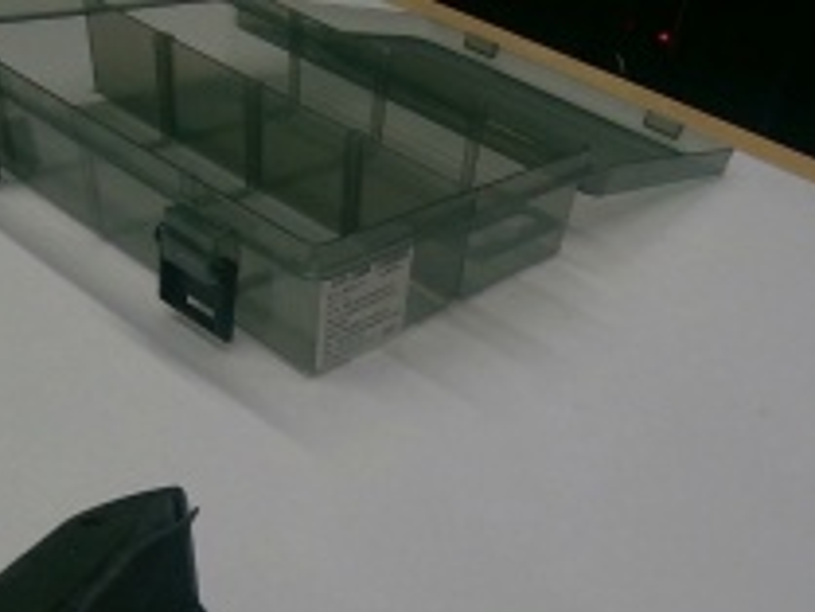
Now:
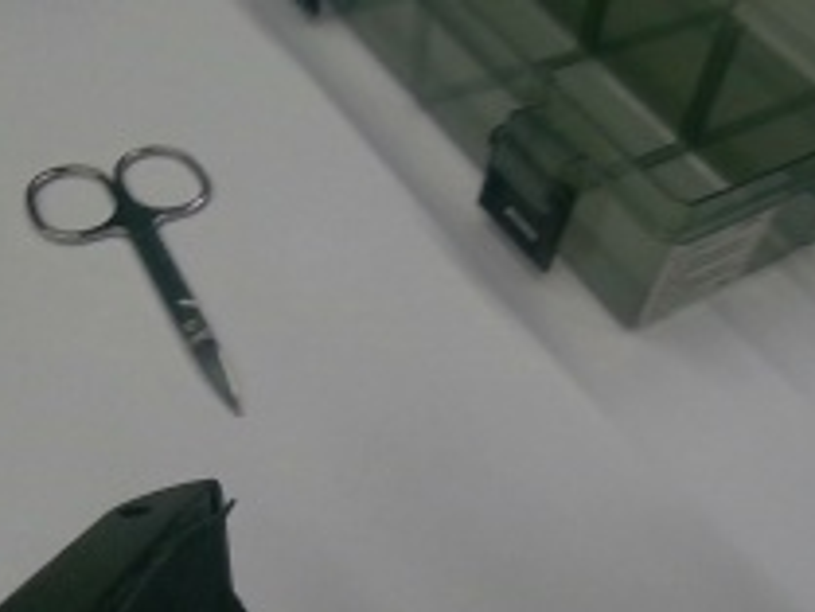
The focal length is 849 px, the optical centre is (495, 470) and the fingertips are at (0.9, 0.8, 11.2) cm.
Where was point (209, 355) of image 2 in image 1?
out of view
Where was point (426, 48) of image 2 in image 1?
[97, 188]
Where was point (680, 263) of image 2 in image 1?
[335, 303]
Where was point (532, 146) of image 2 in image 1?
[188, 231]
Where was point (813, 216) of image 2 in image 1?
[455, 268]
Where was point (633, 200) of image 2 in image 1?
[276, 251]
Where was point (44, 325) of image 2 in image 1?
out of view
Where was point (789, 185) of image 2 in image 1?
[412, 233]
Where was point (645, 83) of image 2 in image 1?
[308, 203]
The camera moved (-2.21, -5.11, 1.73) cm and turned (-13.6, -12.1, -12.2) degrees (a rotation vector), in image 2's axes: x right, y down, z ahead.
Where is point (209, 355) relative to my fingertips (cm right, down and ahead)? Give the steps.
Same point in image 1: out of view, so can't triangulate
Estimated depth ≈ 18.5 cm
Right of the camera = (x - centre x) × depth / focal length = (209 - 495) × 18.5 / 849 = -6.2 cm
Down from the camera = (y - centre y) × depth / focal length = (355 - 470) × 18.5 / 849 = -2.5 cm
Offset = (right, down, depth) - fingertips = (-6.2, -2.5, 18.5) - (0.9, 0.8, 11.2) = (-7.1, -3.3, 7.3) cm
Would the fingertips close on that exact spot? no
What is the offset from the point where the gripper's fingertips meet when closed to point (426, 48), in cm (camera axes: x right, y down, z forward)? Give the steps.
Same point in image 1: (97, 188)
Lens distortion: small
With the camera's turn undone = (97, 188) rotated by (13.6, 12.1, 12.2) degrees = (356, -96)
Disparity in y = -96 - 48 = -144 px
Pixels from centre = -96 - 470 = -566 px
Depth = (focal length × move down - pixels from centre × move ahead) / disparity = (849 × (-5.11) - (-566) × 1.73) / (-144) = (-4338.39 - (-979.18)) / (-144) = -3359.21 / (-144) = 23.3 cm
Right of the camera = (x - centre x) × depth / focal length = (426 - 495) × 23.3 / 849 = -1.9 cm
Down from the camera = (y - centre y) × depth / focal length = (48 - 470) × 23.3 / 849 = -11.6 cm
Offset = (right, down, depth) - fingertips = (-1.9, -11.6, 23.3) - (0.9, 0.8, 11.2) = (-2.8, -12.4, 12.1) cm
Would the fingertips close on that exact spot? no
